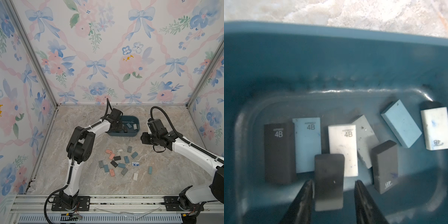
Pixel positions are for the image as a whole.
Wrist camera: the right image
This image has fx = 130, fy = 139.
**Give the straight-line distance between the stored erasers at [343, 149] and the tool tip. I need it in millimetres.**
About 27 millimetres from the stored erasers at [343, 149].

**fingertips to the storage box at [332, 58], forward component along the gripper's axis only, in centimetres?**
Approximately 2.6 centimetres.

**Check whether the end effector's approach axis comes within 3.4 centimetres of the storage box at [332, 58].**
No.

